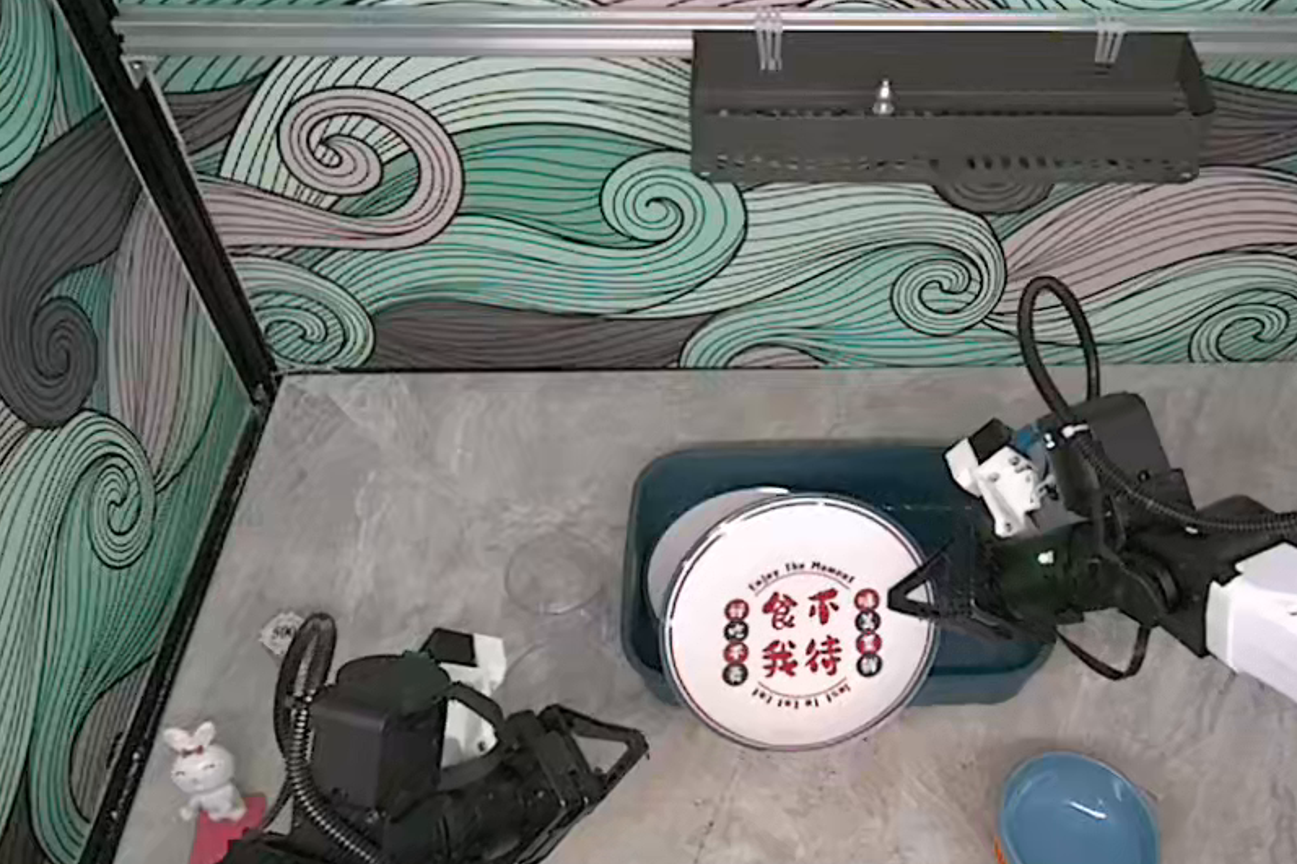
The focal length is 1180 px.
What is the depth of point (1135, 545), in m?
0.65
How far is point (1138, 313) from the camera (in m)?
1.25
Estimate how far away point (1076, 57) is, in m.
0.98
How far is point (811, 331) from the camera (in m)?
1.25
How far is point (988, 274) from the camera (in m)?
1.21
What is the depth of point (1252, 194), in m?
1.14
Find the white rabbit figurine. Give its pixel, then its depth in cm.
(197, 772), 86.3 cm
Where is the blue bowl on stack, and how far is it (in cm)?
(1076, 832), 86.0 cm
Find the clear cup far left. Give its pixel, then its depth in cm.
(550, 580), 106.0 cm
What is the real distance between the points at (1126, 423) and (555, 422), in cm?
68.8
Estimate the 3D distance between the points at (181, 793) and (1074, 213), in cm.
92.5
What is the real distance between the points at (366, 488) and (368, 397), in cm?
13.3
